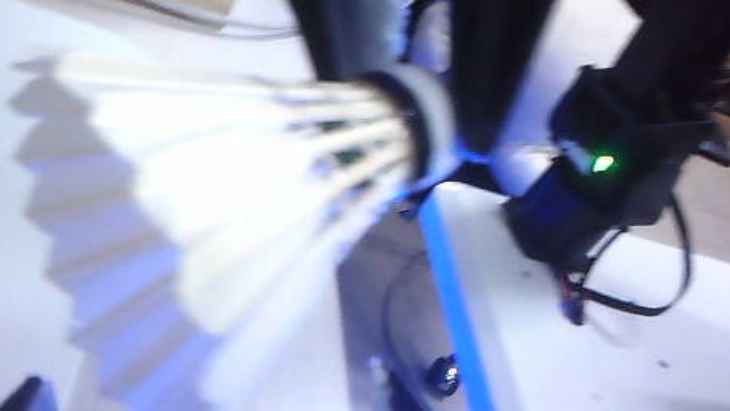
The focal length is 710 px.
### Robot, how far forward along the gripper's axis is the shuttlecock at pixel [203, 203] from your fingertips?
I'd say 14 millimetres.

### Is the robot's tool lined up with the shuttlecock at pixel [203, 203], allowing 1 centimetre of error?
no

